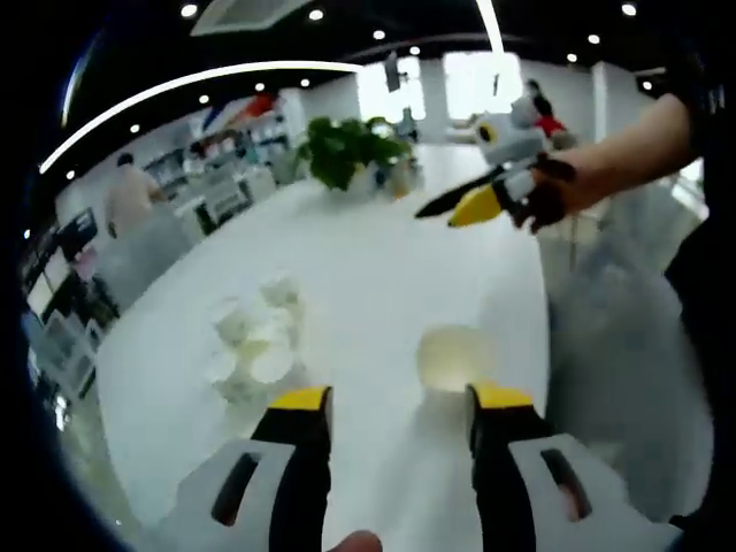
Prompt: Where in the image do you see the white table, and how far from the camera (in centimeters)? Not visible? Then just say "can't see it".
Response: x=380, y=265, 47.5cm

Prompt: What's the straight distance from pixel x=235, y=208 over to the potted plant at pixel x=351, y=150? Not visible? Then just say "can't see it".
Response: about 245.5cm

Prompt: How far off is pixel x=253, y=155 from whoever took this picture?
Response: about 292.7cm

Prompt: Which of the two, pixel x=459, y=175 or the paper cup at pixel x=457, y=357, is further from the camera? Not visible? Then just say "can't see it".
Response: pixel x=459, y=175

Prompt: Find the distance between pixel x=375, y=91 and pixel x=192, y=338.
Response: about 603.9cm

